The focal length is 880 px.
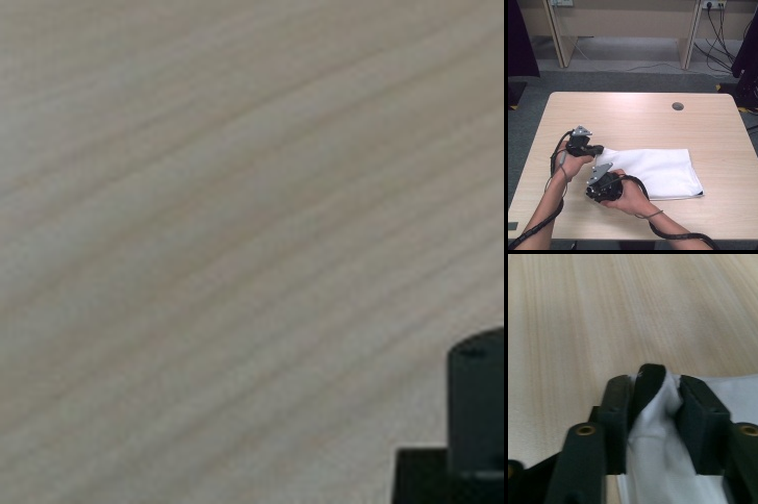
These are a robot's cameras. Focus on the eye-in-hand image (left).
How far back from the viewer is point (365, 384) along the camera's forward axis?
16.3 centimetres

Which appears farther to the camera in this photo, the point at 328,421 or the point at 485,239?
the point at 485,239

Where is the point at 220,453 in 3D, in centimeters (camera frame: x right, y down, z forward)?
(-0.5, 3.6, 15.7)

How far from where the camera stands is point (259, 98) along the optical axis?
20.9 cm

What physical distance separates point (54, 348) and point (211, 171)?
0.051 meters

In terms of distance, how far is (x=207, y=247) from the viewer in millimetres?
184

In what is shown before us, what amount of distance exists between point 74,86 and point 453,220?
0.090 metres

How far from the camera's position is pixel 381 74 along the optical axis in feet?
0.699

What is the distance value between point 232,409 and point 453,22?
0.120m

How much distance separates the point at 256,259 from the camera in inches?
7.16

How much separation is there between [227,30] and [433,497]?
162mm

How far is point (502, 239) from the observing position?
18.2 cm

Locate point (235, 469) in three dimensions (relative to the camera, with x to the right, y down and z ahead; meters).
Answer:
(-0.003, 0.038, 0.155)

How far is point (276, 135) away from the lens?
20.2 centimetres

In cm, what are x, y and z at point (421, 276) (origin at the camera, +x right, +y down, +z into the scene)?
(3.5, 0.5, 17.7)

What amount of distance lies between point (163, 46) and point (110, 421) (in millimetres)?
97

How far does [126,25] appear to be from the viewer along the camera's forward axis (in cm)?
22.5

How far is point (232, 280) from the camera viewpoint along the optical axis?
7.07 inches

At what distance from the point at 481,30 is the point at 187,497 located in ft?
0.453
